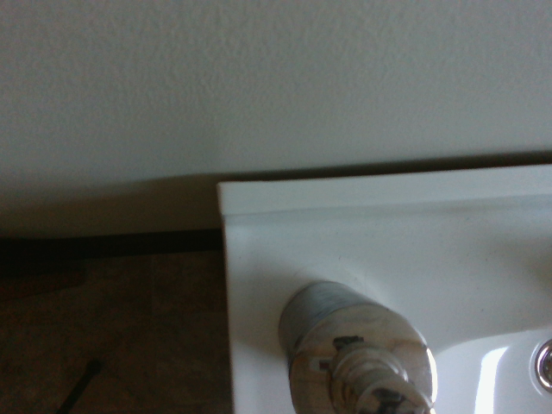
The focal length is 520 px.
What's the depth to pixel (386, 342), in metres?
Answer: 0.232
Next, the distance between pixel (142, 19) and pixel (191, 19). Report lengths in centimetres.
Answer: 1.1
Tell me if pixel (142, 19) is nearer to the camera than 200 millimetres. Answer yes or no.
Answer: Yes.
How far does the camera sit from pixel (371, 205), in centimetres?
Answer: 33.5
